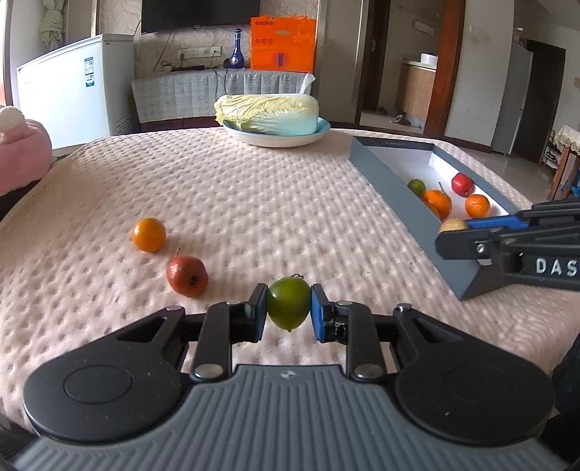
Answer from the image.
### Give me the direct distance from point (115, 225) to the plate at (277, 138). In cm, please.
27.9 cm

### Camera-to-green fruit at (289, 303) range in cm?
13.7 cm

### I'm trying to tell which is farther from the camera, the cabbage at (268, 112) or the red fruit at (187, 275).
the cabbage

### Could you estimate how far point (418, 37) is from the camera in cm?
265.1 cm

### what's the gap in depth from point (115, 225) to point (374, 29)
In cm, please.
236.7 cm

